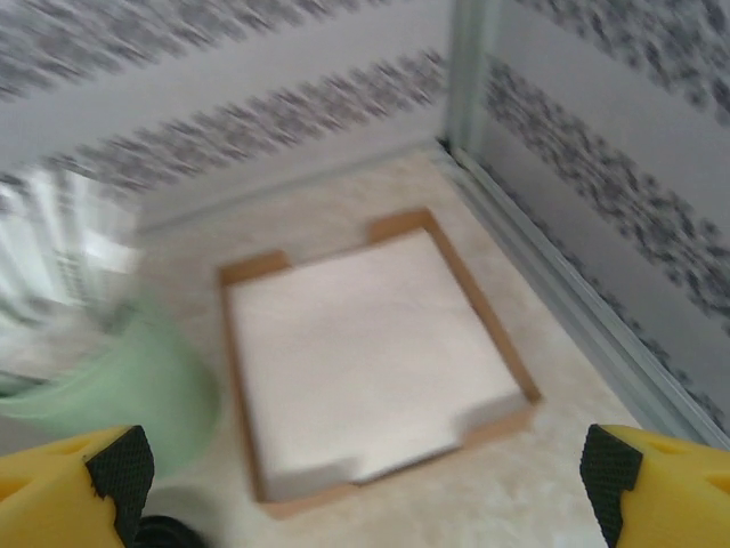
The range from the camera to pixel (102, 340) is 258 mm.
In this photo, of pixel (517, 134) and pixel (277, 301), the one closer to the camera is pixel (277, 301).
Pixel (309, 340) sits 380 mm from the camera.
Pixel (698, 361) sits 375 mm from the camera.
From pixel (102, 340) to pixel (594, 138) it is 419 mm.
